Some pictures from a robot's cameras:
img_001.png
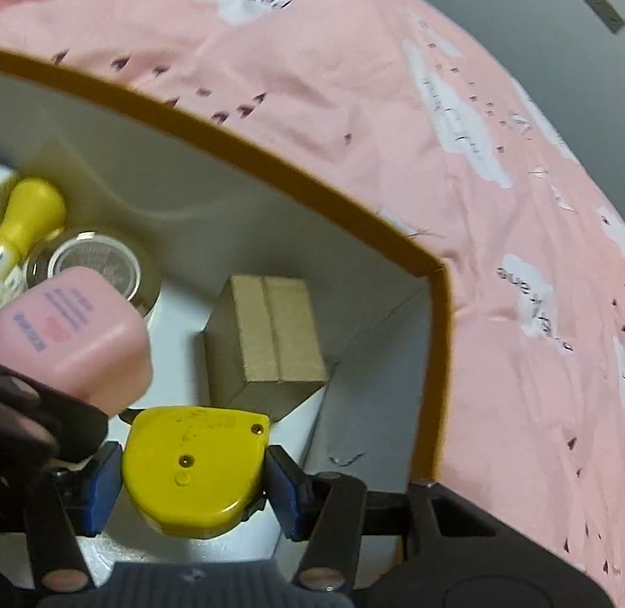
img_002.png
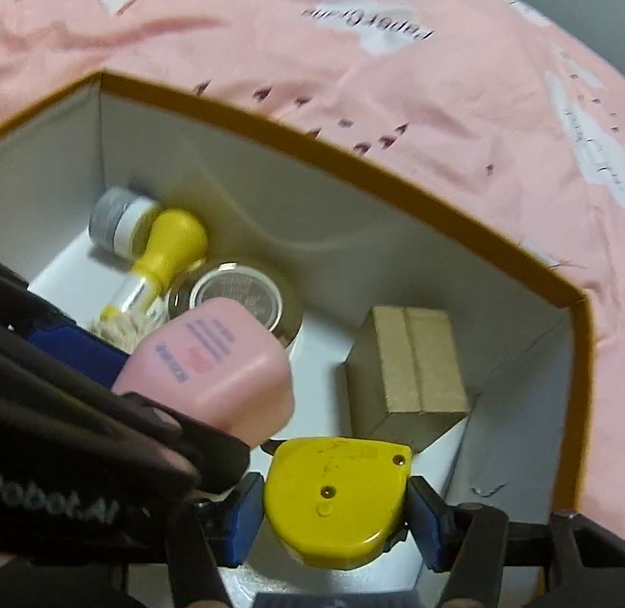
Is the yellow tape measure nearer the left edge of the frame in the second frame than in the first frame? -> no
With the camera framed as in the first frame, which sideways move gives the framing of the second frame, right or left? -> left
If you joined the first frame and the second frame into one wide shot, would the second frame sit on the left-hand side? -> yes
